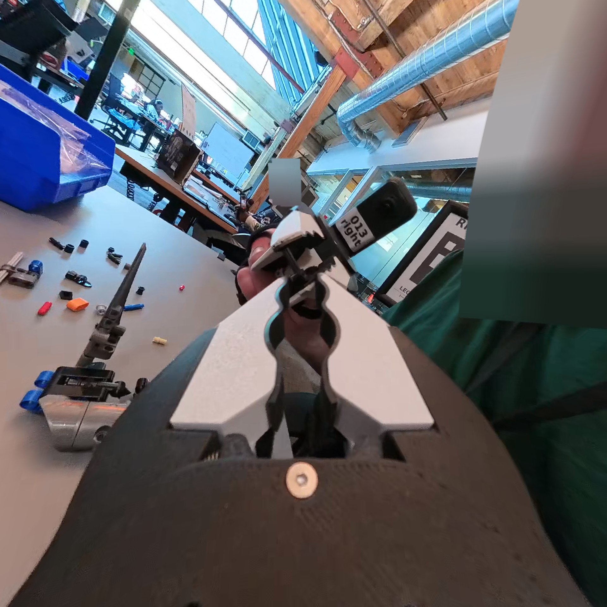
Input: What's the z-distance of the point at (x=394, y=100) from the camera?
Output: I'd say 376.7 centimetres.
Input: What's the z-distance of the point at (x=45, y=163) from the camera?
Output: I'd say 27.6 centimetres.
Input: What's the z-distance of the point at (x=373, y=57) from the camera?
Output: I'd say 345.8 centimetres.
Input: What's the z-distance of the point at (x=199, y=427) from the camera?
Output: I'd say 6.3 centimetres.
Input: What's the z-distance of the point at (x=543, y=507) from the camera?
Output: I'd say 17.3 centimetres.
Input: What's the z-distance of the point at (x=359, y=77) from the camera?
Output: I'd say 358.3 centimetres.
